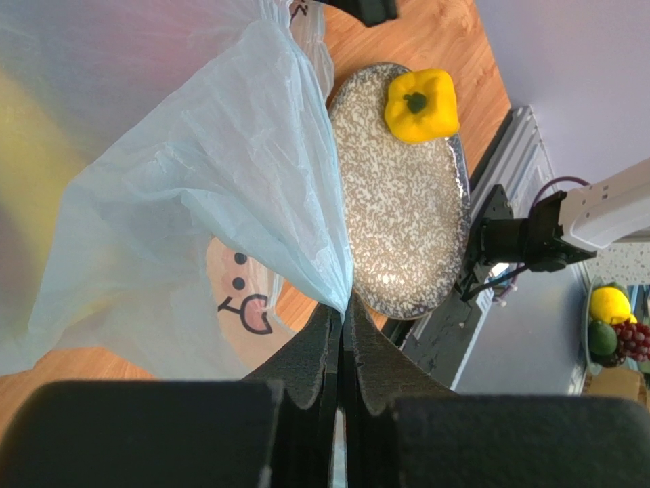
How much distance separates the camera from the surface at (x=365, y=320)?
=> I'd say 11.6 cm.
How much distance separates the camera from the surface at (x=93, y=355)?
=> I'd say 28.2 cm.
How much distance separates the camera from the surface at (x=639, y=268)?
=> I'd say 239.1 cm.
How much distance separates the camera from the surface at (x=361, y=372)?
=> I'd say 8.2 cm.
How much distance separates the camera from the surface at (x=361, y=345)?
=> I'd say 9.6 cm.
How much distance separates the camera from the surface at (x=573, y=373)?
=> I'd say 88.8 cm.
